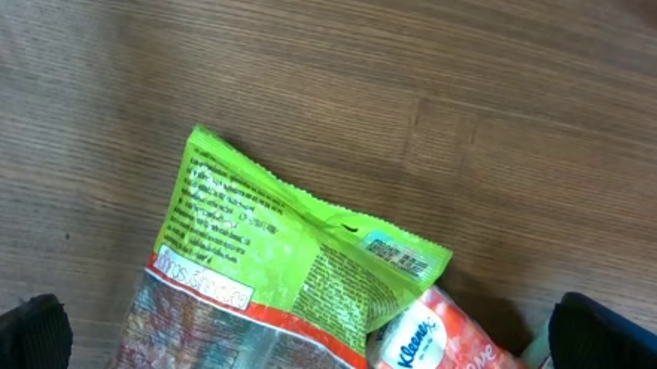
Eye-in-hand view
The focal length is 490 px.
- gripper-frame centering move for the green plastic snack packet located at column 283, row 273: Left 0.013 meters; down 0.076 meters.
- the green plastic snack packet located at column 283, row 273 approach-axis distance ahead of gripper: 0.104 meters.
